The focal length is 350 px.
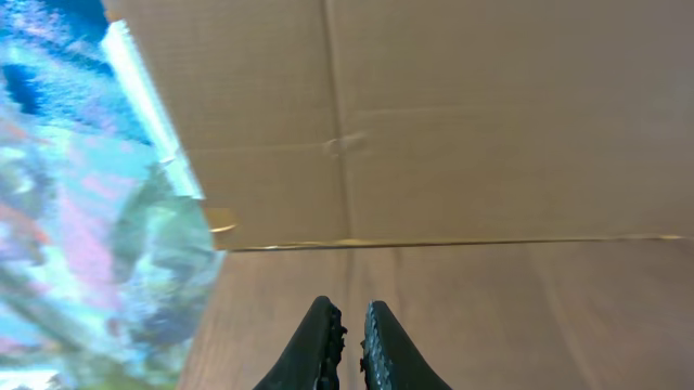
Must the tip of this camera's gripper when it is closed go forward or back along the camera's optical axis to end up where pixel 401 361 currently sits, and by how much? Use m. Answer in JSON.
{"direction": "back", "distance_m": 0.033}

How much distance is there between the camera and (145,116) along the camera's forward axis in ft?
1.39

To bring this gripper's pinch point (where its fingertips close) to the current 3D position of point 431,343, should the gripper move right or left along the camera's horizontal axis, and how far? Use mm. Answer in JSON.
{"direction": "right", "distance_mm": 96}

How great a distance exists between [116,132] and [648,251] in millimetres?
736

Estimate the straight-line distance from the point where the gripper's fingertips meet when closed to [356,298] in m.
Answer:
0.38

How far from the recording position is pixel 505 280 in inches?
18.50

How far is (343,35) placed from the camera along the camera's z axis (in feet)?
1.16

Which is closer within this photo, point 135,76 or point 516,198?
point 135,76

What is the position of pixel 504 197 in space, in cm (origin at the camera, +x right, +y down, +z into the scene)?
(21.0, 0.2, 47.4)

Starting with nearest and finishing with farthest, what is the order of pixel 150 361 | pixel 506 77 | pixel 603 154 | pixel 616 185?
pixel 506 77, pixel 603 154, pixel 616 185, pixel 150 361

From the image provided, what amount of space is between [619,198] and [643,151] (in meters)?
0.07

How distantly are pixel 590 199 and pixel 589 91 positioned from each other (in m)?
0.16

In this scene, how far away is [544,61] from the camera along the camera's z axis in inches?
14.18

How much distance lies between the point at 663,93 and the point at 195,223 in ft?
2.02

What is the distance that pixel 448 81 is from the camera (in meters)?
0.38

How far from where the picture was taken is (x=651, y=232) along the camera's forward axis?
19.67 inches

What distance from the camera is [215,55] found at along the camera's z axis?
37.0 centimetres

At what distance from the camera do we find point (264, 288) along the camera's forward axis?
0.49 metres

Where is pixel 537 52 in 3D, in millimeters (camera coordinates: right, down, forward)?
(191, -146, 355)

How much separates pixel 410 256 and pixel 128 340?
659mm

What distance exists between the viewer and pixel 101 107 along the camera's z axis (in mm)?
426

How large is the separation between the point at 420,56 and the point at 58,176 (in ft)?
1.69

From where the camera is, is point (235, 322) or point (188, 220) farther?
point (188, 220)

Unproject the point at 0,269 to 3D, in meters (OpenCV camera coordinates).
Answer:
(-0.621, 0.130, 0.622)

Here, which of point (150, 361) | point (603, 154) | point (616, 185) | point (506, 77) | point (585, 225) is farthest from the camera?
point (150, 361)

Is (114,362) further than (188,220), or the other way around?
(114,362)

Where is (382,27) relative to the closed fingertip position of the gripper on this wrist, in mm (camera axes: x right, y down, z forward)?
(34, -200, 251)
